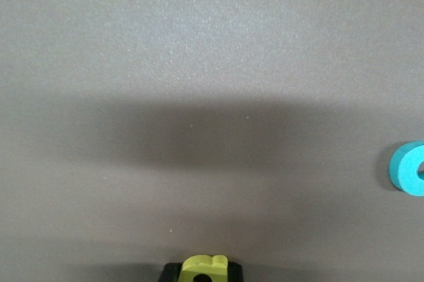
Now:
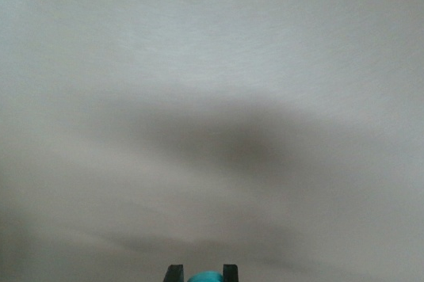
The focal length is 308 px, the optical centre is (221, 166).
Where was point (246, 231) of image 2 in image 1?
[221, 92]
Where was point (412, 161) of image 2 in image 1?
out of view
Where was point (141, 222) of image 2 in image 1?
[65, 111]
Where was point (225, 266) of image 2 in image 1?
on the gripper
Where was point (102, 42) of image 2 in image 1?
out of view
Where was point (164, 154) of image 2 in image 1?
out of view
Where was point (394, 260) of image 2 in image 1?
out of view
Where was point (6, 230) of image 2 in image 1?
out of view
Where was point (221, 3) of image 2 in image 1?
out of view
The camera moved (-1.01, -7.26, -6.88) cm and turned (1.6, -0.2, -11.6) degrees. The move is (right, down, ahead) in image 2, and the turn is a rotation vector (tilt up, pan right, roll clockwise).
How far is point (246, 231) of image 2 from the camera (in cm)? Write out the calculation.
In image 1: (221, 92)
Lens distortion: small
Without the rotation = (221, 92) rotated by (-1.6, 0.2, 11.6) degrees = (236, 103)
Disparity in y = 103 - 231 = -128 px
Pixels from centre = 103 - 166 = -63 px
Depth = (focal length · move down - pixels from centre · move ahead) / disparity = (308 · (-7.26) - (-63) · (-6.88)) / (-128) = (-2236.08 - 433.44) / (-128) = -2669.52 / (-128) = 20.9 cm
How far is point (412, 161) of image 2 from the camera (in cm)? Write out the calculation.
In image 1: out of view, so can't triangulate
Depth by eye ≈ 19.2 cm
